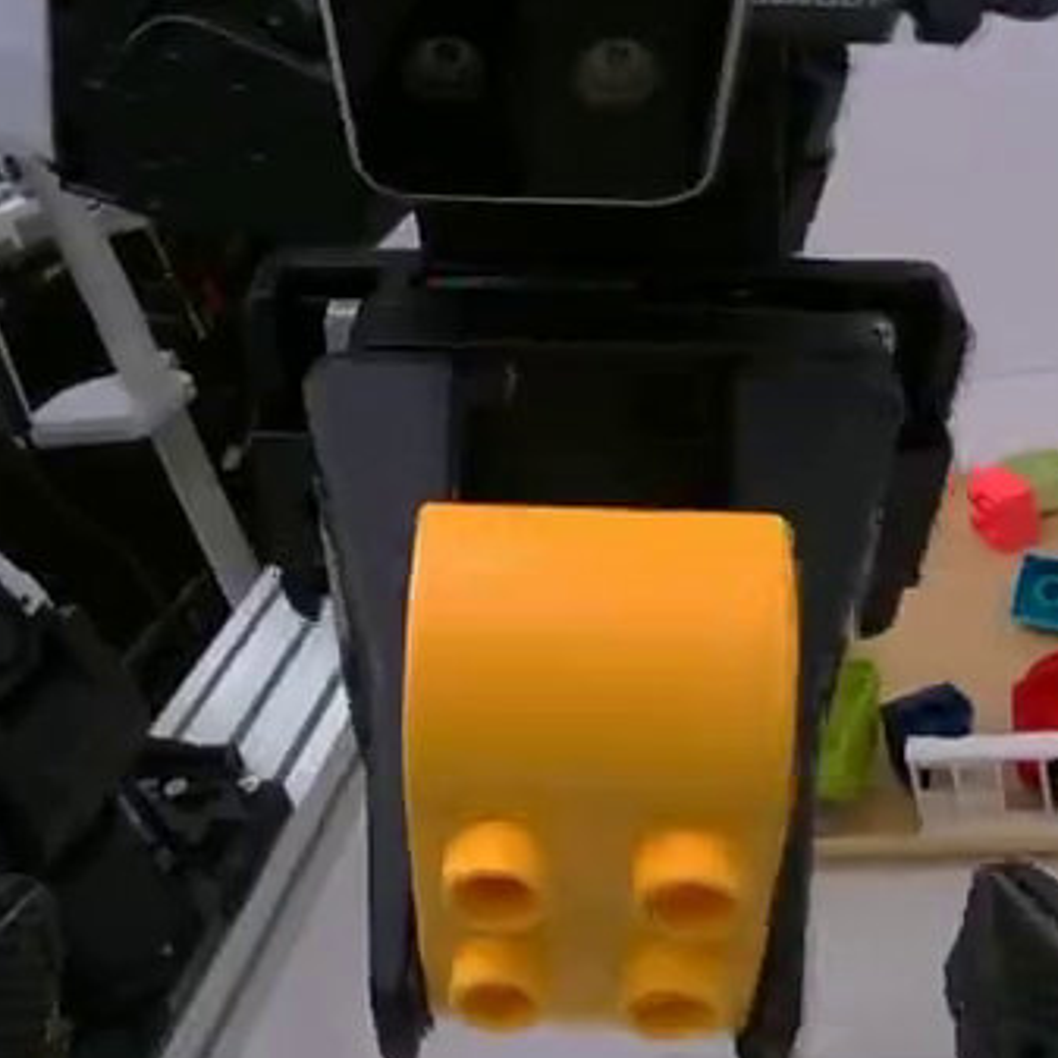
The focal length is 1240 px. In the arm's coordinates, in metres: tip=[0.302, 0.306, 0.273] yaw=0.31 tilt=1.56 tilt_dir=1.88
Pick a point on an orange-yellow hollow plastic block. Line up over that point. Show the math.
Orange-yellow hollow plastic block: at (598, 654)
Where the gripper would land: below the image
Error right in the image ≈ 0.012 m
Error up in the image ≈ 0.013 m
Image right, in the arm's axes = (cos(yaw), sin(yaw)) = (cos(0.31), sin(0.31)) = (0.952, 0.305)
Image up, in the arm's axes = (-sin(yaw), cos(yaw)) = (-0.305, 0.952)
Move = error right * image right + error up * image up = 0.012 * (0.952, 0.305) + 0.013 * (-0.305, 0.952) = (0.007, 0.016) m
Goal = tip + move = (0.302, 0.306) + (0.007, 0.016) = (0.309, 0.322) m
Distance to move = sqrt(0.007^2 + 0.016^2) = 0.017 m
Already lined up (within 0.02 m)? 0.017 < 0.02, so yes
